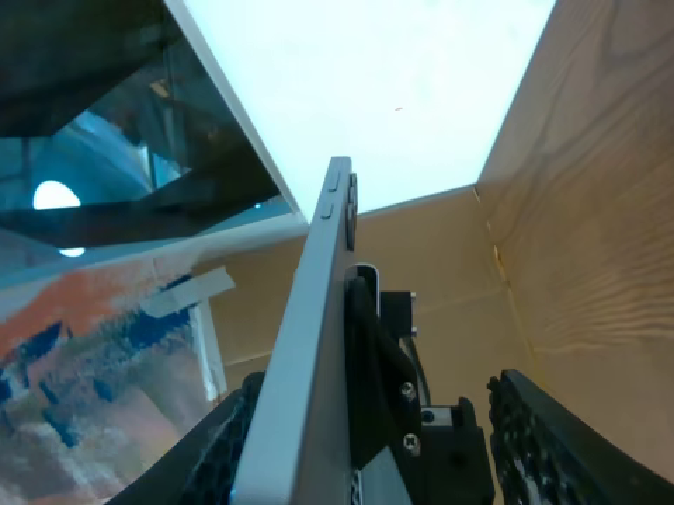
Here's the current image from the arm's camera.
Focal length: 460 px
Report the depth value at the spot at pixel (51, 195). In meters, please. 0.767
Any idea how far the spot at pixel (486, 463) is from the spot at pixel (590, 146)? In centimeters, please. 41.3
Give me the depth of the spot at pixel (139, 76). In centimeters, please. 57.2
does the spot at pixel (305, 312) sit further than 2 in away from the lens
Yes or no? yes
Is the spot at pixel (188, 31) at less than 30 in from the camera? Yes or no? yes
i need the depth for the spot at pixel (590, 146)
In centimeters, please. 46.5
